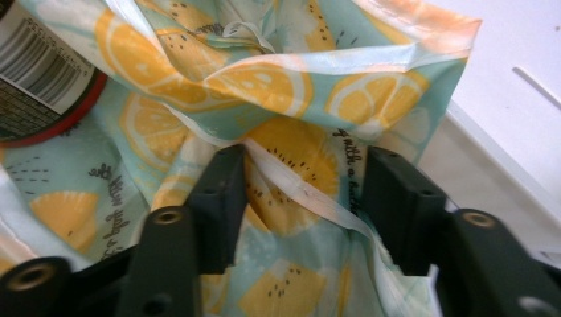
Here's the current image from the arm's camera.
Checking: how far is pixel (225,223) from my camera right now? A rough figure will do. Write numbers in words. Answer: sixty-two millimetres
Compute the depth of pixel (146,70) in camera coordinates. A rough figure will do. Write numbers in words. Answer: sixty-six millimetres
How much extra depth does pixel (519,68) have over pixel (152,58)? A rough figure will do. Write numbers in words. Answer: sixty-five millimetres
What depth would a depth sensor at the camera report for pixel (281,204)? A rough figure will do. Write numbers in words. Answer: eighty-seven millimetres
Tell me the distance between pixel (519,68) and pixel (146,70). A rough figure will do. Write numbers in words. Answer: one hundred fifty-four millimetres
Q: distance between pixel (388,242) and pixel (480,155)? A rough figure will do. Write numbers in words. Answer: thirty-seven millimetres
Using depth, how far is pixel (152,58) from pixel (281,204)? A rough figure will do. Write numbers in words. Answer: fifty-two millimetres
